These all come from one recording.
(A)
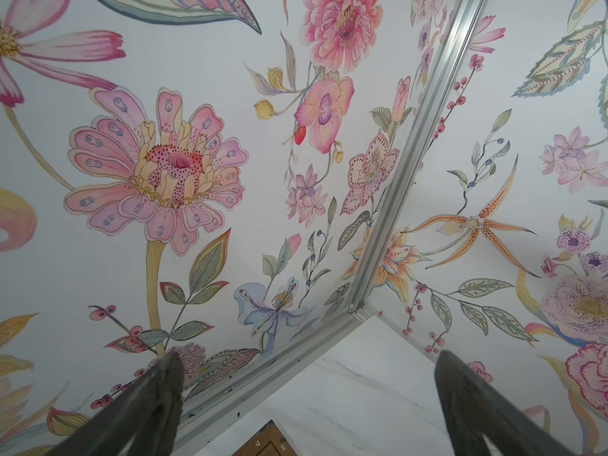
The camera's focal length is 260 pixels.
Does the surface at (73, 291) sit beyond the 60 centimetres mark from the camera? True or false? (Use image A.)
False.

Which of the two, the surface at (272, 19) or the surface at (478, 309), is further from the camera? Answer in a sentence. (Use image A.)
Of the two, the surface at (272, 19) and the surface at (478, 309), the farther is the surface at (478, 309).

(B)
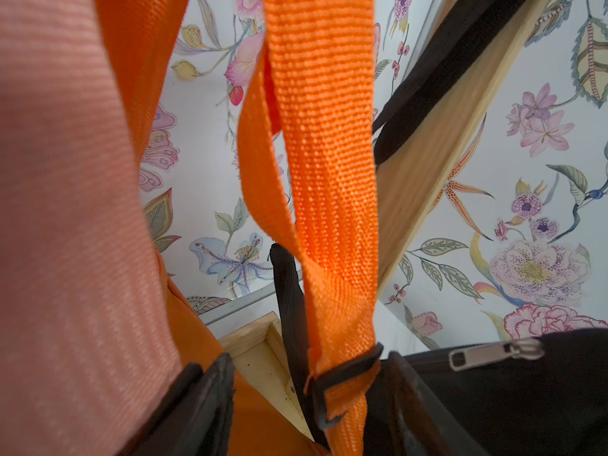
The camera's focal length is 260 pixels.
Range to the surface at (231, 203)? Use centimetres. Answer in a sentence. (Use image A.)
The distance between the lens and the surface at (231, 203) is 29.8 centimetres.

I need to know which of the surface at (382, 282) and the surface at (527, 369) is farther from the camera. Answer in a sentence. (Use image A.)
Of the surface at (382, 282) and the surface at (527, 369), the more remote from the camera is the surface at (382, 282).

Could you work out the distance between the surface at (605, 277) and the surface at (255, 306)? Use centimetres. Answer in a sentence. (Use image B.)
The estimated distance from the surface at (255, 306) to the surface at (605, 277) is 54.6 centimetres.

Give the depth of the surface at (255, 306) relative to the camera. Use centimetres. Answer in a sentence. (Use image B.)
The surface at (255, 306) lies at roughly 49.5 centimetres from the camera.

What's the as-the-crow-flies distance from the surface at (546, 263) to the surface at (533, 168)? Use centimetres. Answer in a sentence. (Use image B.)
The surface at (546, 263) and the surface at (533, 168) sit about 14.4 centimetres from each other.

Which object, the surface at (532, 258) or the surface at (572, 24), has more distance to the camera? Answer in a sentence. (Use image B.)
When the surface at (532, 258) and the surface at (572, 24) are compared by camera distance, the farther is the surface at (532, 258).

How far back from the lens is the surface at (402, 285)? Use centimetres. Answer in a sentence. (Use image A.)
Looking through the camera, the surface at (402, 285) is about 60.0 centimetres away.

